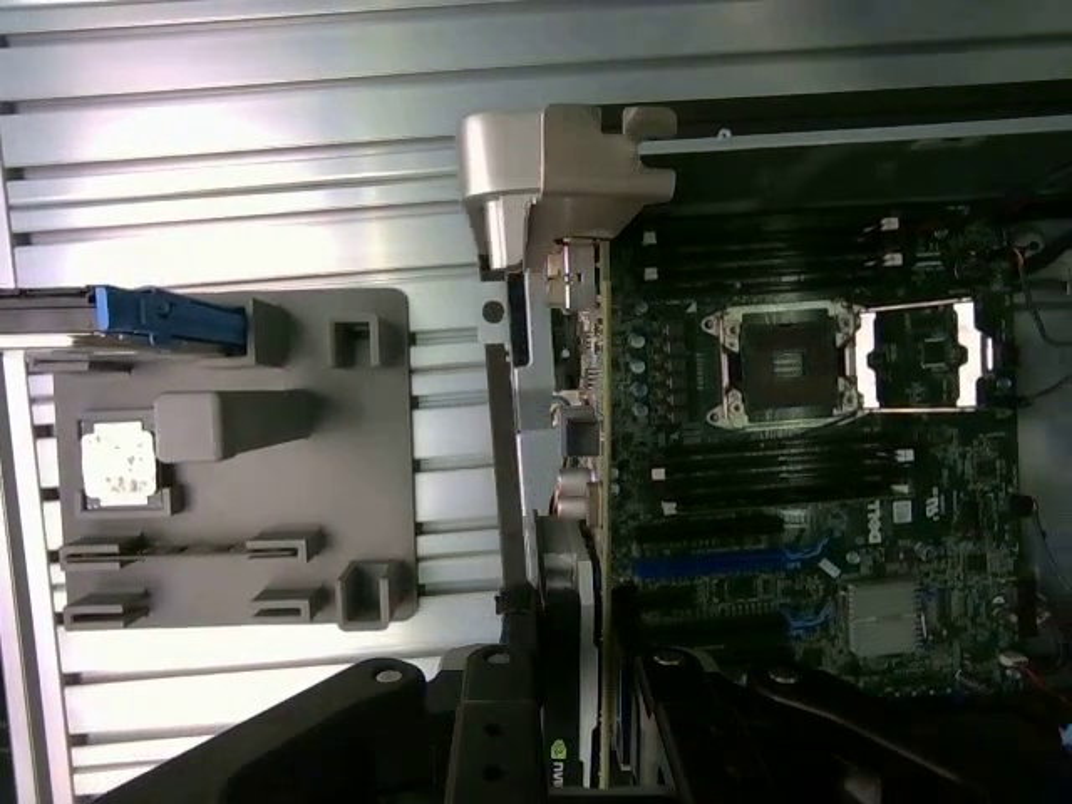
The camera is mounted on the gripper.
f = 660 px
If the camera rolled a full turn around its lens axis, which side of the image would the CPU socket at pixel (788,364) be on, right or left?
Right
If a spotlight crossed the photo starting at the left edge, would it light the motherboard at pixel (813,384) after or before lighting the centre?
After
